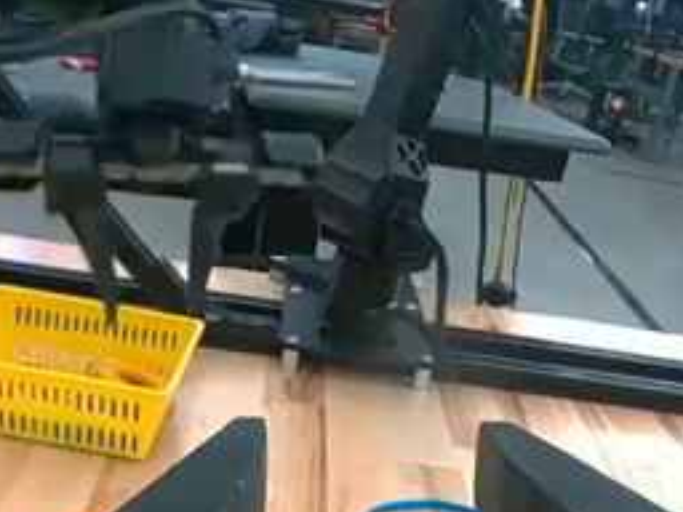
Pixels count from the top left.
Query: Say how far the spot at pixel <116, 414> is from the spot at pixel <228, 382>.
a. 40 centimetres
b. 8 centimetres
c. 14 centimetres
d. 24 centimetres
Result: c
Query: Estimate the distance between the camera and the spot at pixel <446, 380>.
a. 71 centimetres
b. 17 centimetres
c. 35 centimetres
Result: a
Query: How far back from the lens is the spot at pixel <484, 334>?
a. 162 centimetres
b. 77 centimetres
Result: b
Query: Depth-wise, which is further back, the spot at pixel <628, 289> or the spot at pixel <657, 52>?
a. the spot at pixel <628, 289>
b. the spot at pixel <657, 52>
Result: b
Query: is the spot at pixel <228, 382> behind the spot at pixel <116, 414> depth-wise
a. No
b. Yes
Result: b
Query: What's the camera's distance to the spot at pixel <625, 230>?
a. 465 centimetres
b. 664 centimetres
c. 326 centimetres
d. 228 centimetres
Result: a
